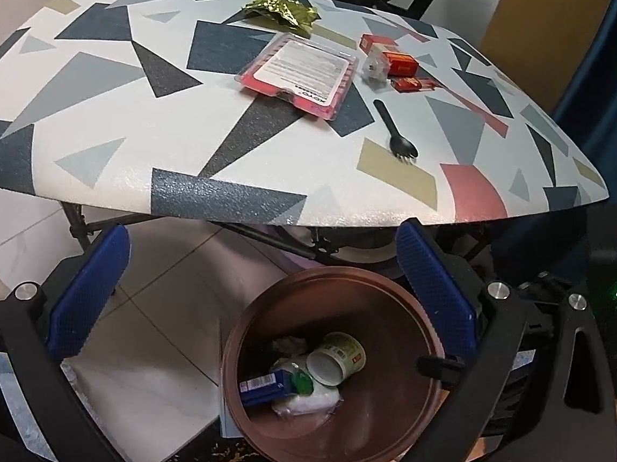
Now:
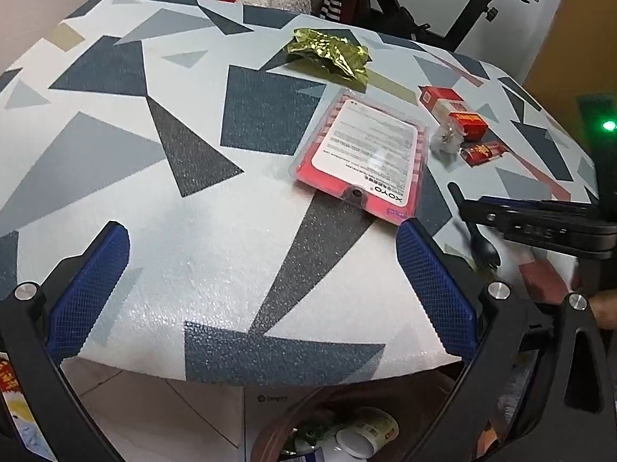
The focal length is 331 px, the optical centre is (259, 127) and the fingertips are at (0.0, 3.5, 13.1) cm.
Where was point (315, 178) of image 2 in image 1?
[254, 84]
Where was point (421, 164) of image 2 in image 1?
[348, 83]
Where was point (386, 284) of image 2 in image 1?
[309, 155]
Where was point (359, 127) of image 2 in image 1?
[296, 57]
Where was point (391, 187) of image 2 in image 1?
[317, 93]
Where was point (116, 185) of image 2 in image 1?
[108, 92]
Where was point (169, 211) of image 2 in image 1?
[146, 106]
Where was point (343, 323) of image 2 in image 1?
[272, 176]
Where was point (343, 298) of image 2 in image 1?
[273, 160]
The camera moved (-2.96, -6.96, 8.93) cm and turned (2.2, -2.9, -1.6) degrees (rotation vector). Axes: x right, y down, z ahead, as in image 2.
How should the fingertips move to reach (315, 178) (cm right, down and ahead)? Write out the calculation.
Match in image 1: (254, 84)
Lens distortion: small
Corrected for the turn = (254, 84) rotated by (-2.2, 2.9, 1.6) degrees = (272, 97)
Shift in y = 97 - 178 = -81 px
Pixels from centre = 97 - 127 = -30 px
Depth = (focal length * move down - pixels from centre * move ahead) / shift = (331 * (-6.96) - (-30) * 8.93) / (-81) = (-2303.76 - (-267.9)) / (-81) = -2035.86 / (-81) = 25.1 cm
Right of the camera = (x - centre x) * depth / focal length = (315 - 259) * 25.1 / 331 = 4.2 cm
Down from the camera = (y - centre y) * depth / focal length = (178 - 127) * 25.1 / 331 = 3.9 cm
Offset = (right, down, depth) - fingertips = (4.2, 3.9, 25.1) - (0.0, 3.5, 13.1) = (4.2, 0.4, 12.0) cm
Between the fingers? no
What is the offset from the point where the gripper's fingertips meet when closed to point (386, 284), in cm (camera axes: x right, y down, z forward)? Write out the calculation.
Match in image 1: (309, 155)
Lens distortion: too large to triangulate
Estimated depth: about 19.7 cm
Right of the camera: about 8.7 cm
Down from the camera: about 10.8 cm
Offset = (right, down, depth) - fingertips = (8.7, 10.8, 19.7) - (0.0, 3.5, 13.1) = (8.7, 7.3, 6.6) cm
Between the fingers? no
